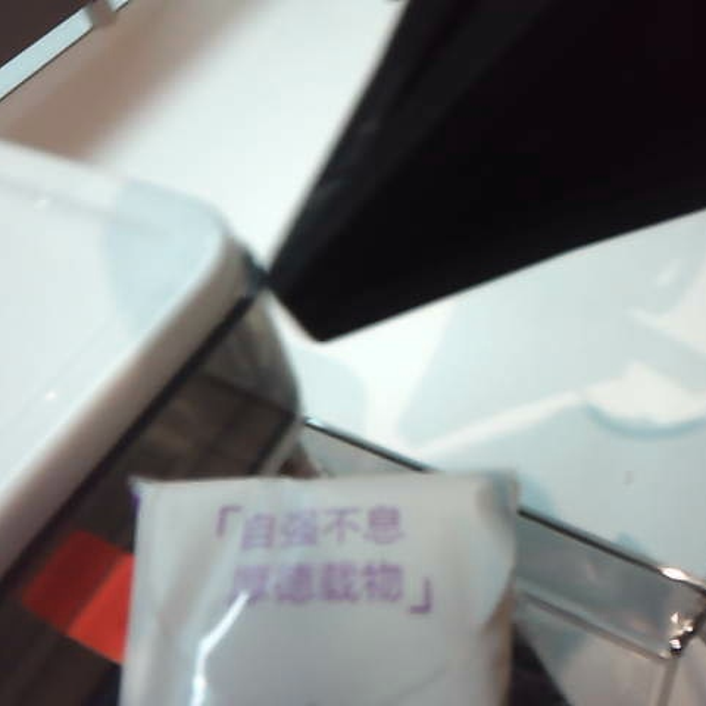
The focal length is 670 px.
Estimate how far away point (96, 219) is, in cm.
13.4
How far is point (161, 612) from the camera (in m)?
0.08
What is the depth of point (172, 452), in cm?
13.7
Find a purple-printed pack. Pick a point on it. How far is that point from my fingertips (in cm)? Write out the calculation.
Where the fingertips would meet: pixel (345, 622), depth: about 9.5 cm
Purple-printed pack: pixel (341, 592), depth: about 8.2 cm
Ahead = object depth - fingertip depth = 8.2 - 9.5 = -1.3 cm
Right of the fingertips: about 0.1 cm
Down from the fingertips: about -0.9 cm
Straight-line distance = sqrt(ahead^2 + right^2 + down^2) = sqrt((-1.3)^2 + 0.1^2 + (-0.9)^2) = 1.6 cm
